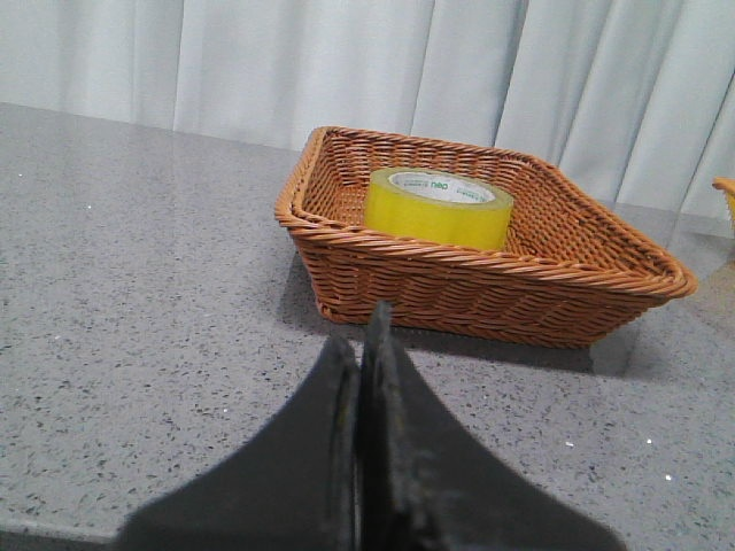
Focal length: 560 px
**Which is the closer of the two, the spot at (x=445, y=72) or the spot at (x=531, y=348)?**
spot at (x=531, y=348)

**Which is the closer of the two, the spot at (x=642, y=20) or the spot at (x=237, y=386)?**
spot at (x=237, y=386)

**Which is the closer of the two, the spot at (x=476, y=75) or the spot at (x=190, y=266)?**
spot at (x=190, y=266)

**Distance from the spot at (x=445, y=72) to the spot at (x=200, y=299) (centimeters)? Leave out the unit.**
51.0

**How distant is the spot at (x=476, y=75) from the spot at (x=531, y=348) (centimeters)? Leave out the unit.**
48.6

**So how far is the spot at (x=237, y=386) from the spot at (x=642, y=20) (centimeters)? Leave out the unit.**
70.4

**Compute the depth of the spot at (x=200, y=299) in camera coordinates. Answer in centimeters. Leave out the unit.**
34.1

